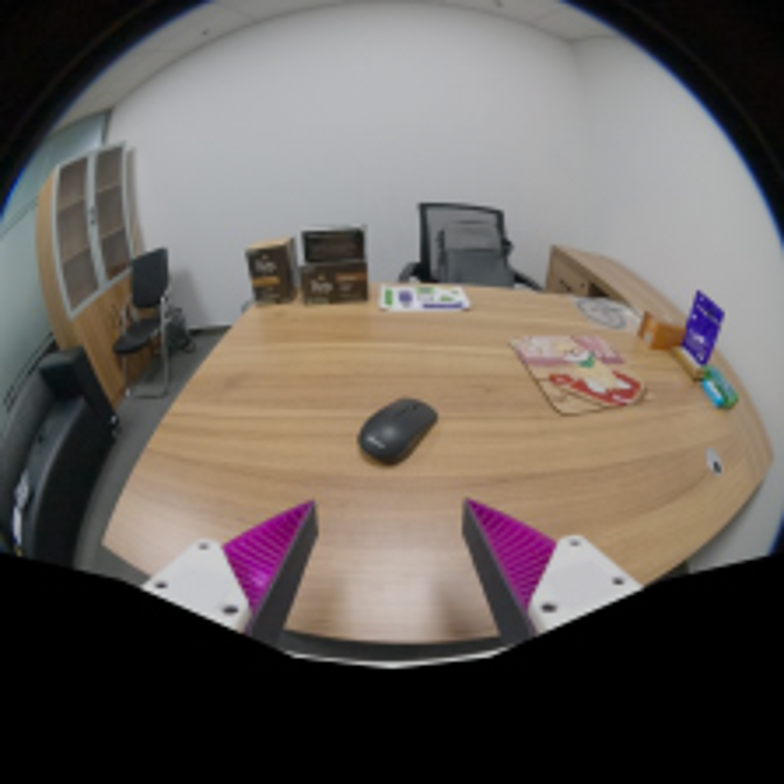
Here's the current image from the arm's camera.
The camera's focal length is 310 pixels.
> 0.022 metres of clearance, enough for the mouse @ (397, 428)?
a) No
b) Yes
a
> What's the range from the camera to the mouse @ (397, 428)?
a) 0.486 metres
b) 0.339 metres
b
